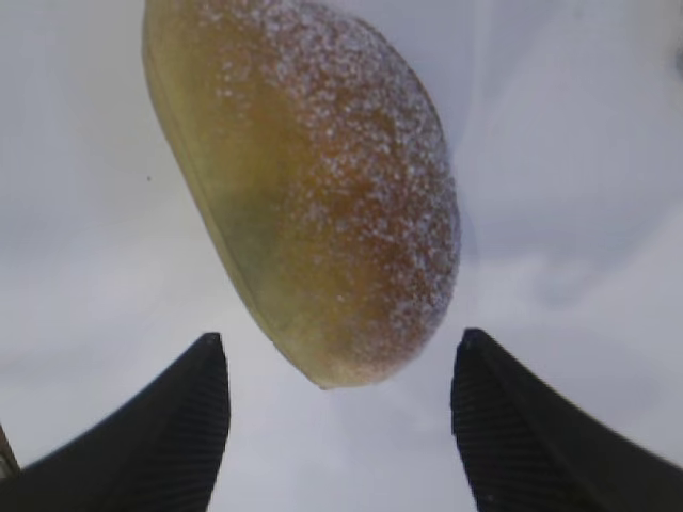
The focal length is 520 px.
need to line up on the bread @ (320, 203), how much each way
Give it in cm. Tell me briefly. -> It needs 0.3 cm left and 3.6 cm up.
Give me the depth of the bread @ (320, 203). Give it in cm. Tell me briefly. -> Close to 10.5 cm.
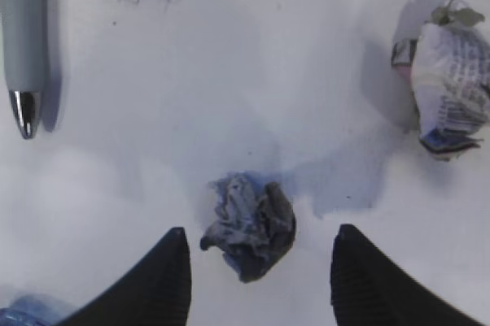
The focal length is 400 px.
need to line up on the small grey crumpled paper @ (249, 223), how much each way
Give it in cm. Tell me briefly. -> It needs 0.2 cm left and 0.5 cm up.
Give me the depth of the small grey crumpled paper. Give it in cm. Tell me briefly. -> Close to 12.0 cm.
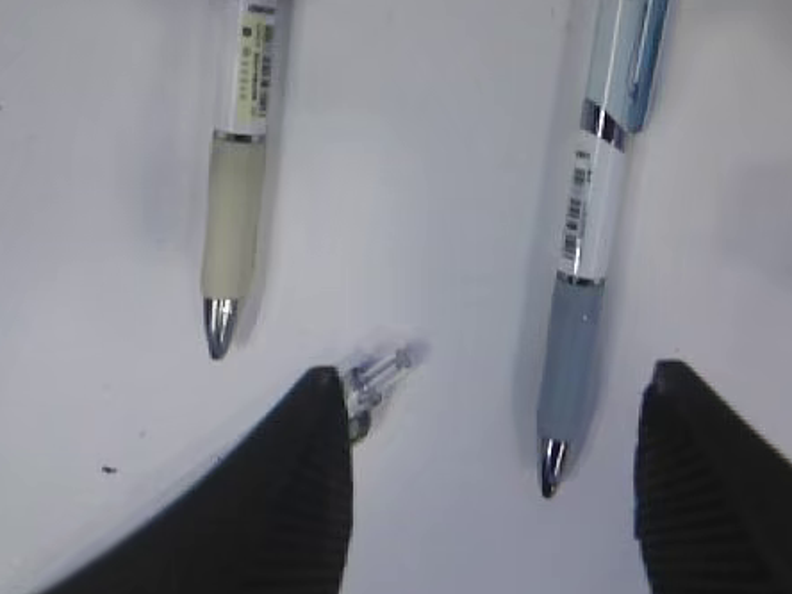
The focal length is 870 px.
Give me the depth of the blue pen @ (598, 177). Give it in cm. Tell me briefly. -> Close to 19.9 cm.
